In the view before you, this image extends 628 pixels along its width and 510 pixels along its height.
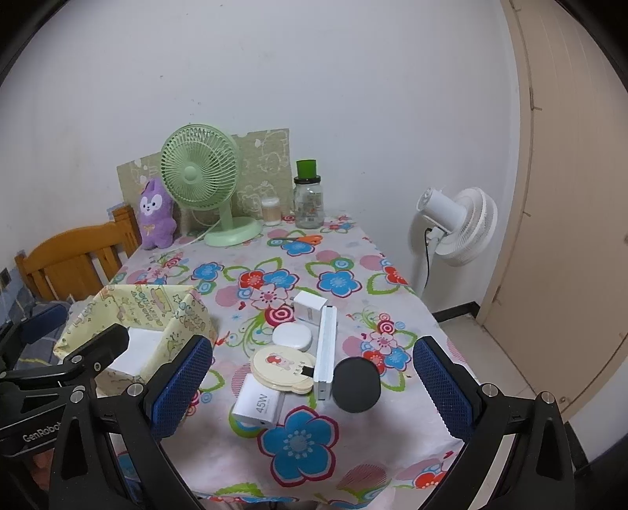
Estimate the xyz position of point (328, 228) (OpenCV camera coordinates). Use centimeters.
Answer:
(4.6, -11.1, 66.0)

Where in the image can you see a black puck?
(356,385)

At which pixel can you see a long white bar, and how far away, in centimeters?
(325,349), 26.3 centimeters

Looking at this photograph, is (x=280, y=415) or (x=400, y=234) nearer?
(x=280, y=415)

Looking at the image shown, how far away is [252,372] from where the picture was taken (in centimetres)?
24.7

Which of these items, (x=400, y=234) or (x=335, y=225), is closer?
(x=335, y=225)

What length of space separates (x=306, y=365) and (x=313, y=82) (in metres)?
0.730

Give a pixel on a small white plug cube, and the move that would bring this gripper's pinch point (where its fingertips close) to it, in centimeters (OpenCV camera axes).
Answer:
[310, 305], offset (-0.3, 1.6, 21.0)

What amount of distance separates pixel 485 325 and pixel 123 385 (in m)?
1.586

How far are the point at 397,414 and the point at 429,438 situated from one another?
0.162 feet

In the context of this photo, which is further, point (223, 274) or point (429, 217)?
point (429, 217)

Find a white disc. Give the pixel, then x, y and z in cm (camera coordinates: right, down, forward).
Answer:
[292, 336], at (-2.6, 9.1, 31.6)

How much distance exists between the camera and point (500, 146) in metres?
0.729

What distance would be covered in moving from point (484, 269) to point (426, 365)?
1344mm

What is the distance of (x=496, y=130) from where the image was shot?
69.0 centimetres

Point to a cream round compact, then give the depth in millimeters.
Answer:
(283, 367), 258 millimeters

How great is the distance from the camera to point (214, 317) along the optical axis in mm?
376

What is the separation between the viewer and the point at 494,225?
569 mm

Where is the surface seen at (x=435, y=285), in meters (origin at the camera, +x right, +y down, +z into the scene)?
(0.607, 0.082, 1.083)

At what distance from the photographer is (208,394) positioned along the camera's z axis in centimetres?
25.3

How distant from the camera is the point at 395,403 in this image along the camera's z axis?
0.233 meters

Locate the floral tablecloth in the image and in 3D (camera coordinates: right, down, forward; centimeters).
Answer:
[337,282], at (4.7, 2.6, 44.3)

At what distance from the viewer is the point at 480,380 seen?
2.958 feet
